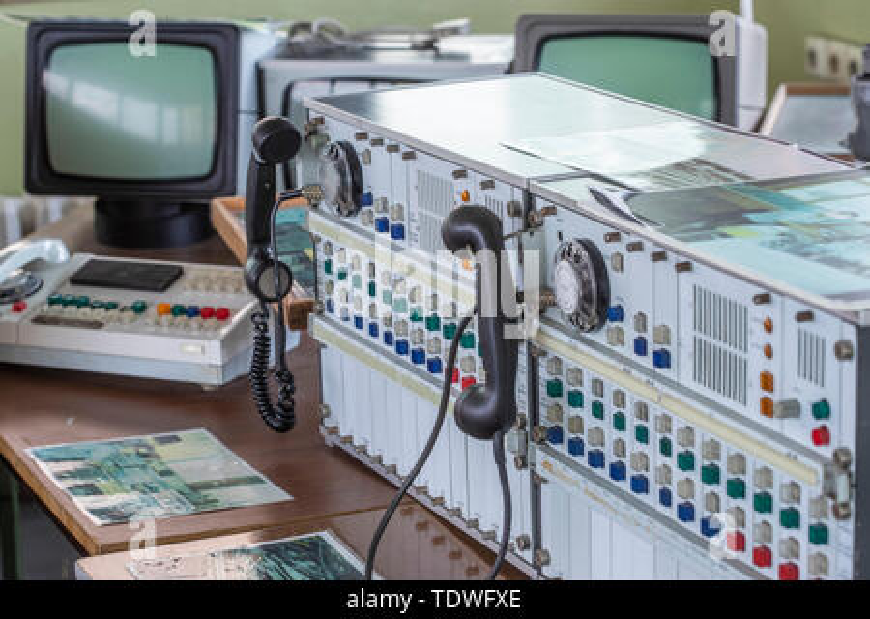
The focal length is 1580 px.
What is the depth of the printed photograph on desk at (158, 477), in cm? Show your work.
Edges: (27, 449), (290, 499)
Physical size ~ 35.4 cm
Size in pixels = sqrt((290 - 27)**2 + (499 - 449)**2) = 268 px
Depth = focal length * physical size / size in pixels = 1580 * 35.4 / 268 = 208.7 cm
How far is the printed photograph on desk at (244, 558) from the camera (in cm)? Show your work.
Edges: (127, 563), (361, 563)
Physical size ~ 26.3 cm
Size in pixels = 361 - 127 = 234 px
Depth = focal length * physical size / size in pixels = 1580 * 26.3 / 234 = 177.6 cm
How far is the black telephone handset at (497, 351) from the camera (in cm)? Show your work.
Edges: (473, 203), (490, 440)
Physical size ~ 23.9 cm
Size in pixels = sqrt((490 - 473)**2 + (440 - 203)**2) = 238 px
Depth = focal length * physical size / size in pixels = 1580 * 23.9 / 238 = 158.7 cm
